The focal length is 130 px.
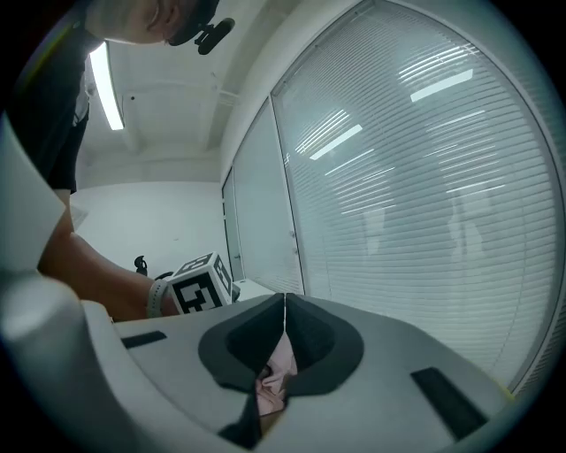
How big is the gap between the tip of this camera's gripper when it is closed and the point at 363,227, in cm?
46.4

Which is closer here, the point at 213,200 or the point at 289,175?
the point at 289,175

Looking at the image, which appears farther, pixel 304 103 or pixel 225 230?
pixel 225 230

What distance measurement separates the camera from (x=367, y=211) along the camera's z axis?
0.439 m

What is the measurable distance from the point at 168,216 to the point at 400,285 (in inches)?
115.99

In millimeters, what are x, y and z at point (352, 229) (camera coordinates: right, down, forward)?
(269, 16, 493)

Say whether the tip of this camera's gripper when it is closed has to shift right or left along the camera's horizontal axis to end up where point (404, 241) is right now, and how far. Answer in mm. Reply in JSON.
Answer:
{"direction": "right", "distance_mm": 390}

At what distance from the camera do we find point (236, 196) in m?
1.652

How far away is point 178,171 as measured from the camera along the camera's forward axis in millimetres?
2122

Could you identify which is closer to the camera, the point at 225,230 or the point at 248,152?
the point at 248,152

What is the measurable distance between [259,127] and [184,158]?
2.209m

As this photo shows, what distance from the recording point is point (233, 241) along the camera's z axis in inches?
77.94

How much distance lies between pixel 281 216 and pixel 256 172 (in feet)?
1.778

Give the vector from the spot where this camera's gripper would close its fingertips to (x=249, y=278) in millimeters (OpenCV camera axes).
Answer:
(-382, 545, 1325)

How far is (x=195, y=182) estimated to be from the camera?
2272 mm

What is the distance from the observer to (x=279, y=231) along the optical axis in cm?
88.3

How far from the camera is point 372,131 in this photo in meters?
0.376

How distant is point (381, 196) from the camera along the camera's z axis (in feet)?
1.287

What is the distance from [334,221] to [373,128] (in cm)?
40.1

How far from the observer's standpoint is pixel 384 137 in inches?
13.73

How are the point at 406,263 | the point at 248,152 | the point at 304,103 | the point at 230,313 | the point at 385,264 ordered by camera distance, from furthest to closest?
the point at 248,152
the point at 304,103
the point at 385,264
the point at 406,263
the point at 230,313

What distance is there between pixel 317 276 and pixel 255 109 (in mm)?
1567

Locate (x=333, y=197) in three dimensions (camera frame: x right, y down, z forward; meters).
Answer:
(0.216, -0.121, 0.553)

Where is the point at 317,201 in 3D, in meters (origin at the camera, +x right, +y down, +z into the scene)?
(0.159, -0.118, 0.630)

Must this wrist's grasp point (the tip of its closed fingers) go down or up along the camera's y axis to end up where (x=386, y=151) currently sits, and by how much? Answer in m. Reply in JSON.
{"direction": "up", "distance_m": 0.304}

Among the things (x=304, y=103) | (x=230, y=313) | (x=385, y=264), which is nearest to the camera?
(x=230, y=313)

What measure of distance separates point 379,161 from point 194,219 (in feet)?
8.754
